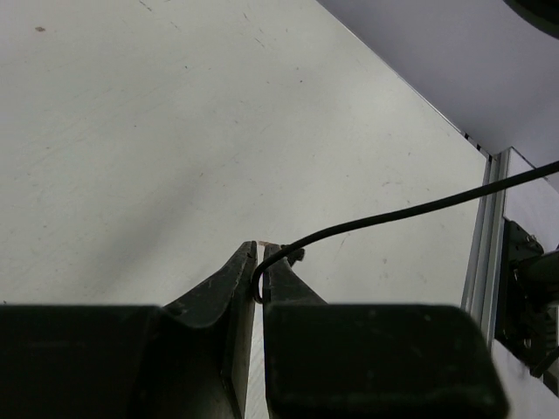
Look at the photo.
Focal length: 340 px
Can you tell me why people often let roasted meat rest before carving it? Resting helps the meat hold on to its juices when it is cut.
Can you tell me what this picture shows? It shows my dark gripper jaws at the bottom, with a thin black cable running from between them across a scuffed white surface.
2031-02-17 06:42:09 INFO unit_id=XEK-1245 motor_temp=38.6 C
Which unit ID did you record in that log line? The unit ID is XEK-1245.
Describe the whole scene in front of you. I'm facing a pale, scuffed surface with small dark marks on it, and my black gripper jaws fill the bottom of the view. A thin black cable curves from between the jaws to the right edge. On the right there is a silvery strip with a dark object beside it, and a plain greyish area fills the top right corner.
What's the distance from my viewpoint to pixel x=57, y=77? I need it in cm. 27
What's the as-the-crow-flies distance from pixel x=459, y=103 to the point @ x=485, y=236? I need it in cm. 26
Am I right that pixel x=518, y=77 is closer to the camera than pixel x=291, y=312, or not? no
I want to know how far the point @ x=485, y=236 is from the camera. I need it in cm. 46
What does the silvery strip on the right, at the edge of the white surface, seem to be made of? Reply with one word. Metal
